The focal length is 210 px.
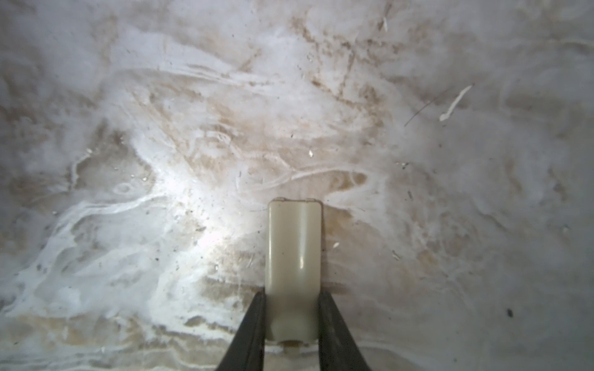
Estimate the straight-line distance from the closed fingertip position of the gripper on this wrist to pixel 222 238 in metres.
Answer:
0.041

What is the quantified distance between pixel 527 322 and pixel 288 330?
112mm

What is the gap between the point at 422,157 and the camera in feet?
0.301

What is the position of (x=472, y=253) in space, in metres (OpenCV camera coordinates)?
(0.082, 0.030, 0.095)

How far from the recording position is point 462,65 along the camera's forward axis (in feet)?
0.290

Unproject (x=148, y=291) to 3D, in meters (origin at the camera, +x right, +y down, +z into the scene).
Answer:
(-0.068, 0.048, 0.098)

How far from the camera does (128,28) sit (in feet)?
0.290

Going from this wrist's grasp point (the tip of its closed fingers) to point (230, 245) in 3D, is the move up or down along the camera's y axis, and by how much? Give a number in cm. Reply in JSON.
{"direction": "up", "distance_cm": 2.3}

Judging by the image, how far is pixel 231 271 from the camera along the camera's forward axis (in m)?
0.097

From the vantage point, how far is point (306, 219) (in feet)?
0.292

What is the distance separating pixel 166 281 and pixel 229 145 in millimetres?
67

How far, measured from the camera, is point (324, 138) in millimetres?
92

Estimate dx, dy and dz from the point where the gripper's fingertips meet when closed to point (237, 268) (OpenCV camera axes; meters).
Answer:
(-0.024, -0.013, 0.002)

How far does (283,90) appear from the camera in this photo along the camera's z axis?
0.295 feet

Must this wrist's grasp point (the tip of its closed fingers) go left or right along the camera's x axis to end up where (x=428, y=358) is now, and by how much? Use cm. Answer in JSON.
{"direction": "right", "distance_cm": 6.6}

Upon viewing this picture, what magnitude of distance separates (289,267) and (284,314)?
18mm

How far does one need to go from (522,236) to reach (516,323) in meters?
0.039

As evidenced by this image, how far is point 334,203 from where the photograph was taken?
3.69 inches

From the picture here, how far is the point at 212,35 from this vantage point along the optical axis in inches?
3.48

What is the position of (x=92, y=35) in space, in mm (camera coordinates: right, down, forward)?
(-85, -59, 89)

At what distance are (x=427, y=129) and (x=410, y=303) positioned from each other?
2.96 inches

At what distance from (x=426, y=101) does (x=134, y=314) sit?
16.2 cm
